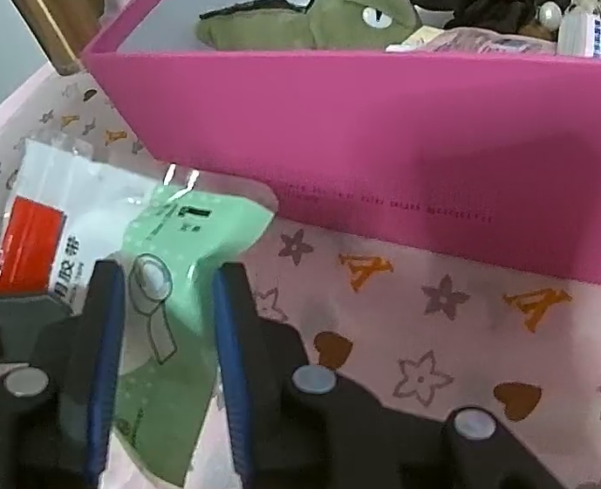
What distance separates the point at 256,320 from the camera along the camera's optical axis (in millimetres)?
100

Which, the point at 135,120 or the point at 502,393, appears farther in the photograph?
the point at 135,120

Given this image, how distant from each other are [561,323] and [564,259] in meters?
0.024

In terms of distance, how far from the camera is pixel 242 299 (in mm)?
106

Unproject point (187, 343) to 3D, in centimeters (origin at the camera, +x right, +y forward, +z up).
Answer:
(-2.6, 12.4, -2.4)

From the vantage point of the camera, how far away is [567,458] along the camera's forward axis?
0.156 metres

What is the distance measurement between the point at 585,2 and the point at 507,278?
0.484ft

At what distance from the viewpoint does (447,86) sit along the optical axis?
5.94 inches

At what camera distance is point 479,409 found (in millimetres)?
82

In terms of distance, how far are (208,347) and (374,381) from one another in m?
0.097

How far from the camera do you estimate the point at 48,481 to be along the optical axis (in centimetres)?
6.7

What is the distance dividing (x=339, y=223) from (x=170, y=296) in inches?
5.42

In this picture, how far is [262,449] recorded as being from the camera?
0.076 m

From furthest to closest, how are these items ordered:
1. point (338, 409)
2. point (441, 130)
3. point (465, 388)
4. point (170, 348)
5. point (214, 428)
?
point (214, 428) > point (465, 388) > point (441, 130) > point (170, 348) > point (338, 409)

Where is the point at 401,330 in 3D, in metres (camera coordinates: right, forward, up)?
(0.042, 0.214, -0.035)

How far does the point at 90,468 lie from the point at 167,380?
5.5 centimetres

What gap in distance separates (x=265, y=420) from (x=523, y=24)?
0.817 ft

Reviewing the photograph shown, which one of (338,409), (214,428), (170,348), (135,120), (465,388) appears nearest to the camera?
(338,409)

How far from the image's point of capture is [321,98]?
0.595 feet

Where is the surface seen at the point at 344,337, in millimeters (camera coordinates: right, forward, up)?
(19, 220, -38)

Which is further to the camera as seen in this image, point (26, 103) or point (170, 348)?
point (26, 103)

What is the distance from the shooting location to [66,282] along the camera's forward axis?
0.139m

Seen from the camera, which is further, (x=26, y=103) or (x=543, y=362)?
(x=26, y=103)
